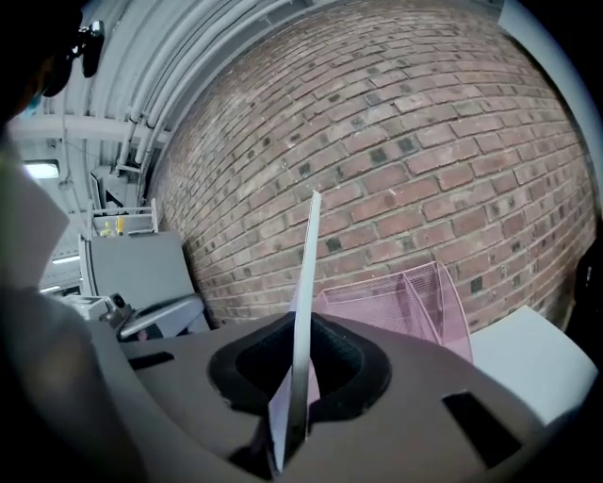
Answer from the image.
The distance between the camera and the spot at (302, 229) comes out to 42.1 centimeters.
The distance separating the spot at (379, 305) and the spot at (225, 148) is roughly 84.0 centimeters.
In camera coordinates, the spot at (232, 336) has a depth of 6.1 centimeters.
Measured from the camera, the spot at (225, 148) sits behind the spot at (395, 263) by 20.2 centimeters.
Between the spot at (266, 300) and the spot at (382, 150), the one closer to the camera is the spot at (382, 150).
The distance of the spot at (395, 263) from the spot at (266, 300) is about 46.2 centimeters.
The segment joining the spot at (302, 229) and the spot at (382, 150) has a length of 31.1 centimeters.
The spot at (379, 305) appears at a camera distance of 34.8 centimeters.
